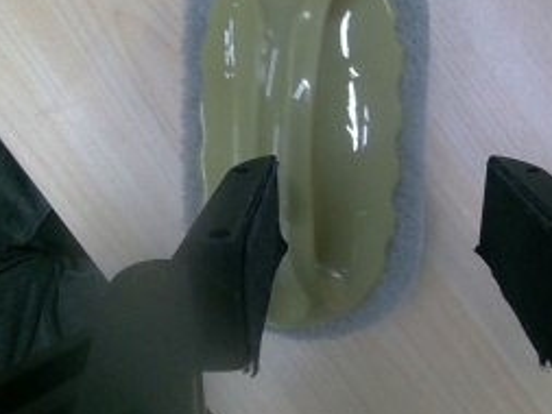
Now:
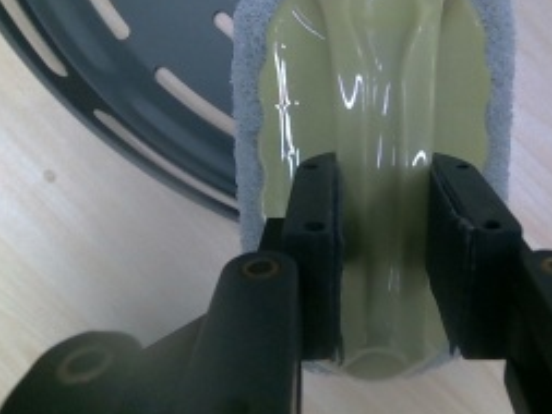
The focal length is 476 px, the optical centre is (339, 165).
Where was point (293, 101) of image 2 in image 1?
moved
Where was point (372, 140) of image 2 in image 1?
moved
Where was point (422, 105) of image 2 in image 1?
moved
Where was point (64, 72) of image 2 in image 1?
out of view
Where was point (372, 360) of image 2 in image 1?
moved
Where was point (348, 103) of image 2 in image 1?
moved
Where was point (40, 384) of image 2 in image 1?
on the gripper
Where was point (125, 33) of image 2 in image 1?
out of view
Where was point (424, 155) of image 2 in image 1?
moved
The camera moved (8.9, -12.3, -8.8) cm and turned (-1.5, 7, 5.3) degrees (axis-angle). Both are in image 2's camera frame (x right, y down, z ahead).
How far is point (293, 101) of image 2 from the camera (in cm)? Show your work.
Match in image 1: it moved, so can't triangulate
Depth by eye ≈ 11.4 cm
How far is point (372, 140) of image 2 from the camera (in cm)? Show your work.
Match in image 1: it moved, so can't triangulate
Depth by eye ≈ 9.7 cm
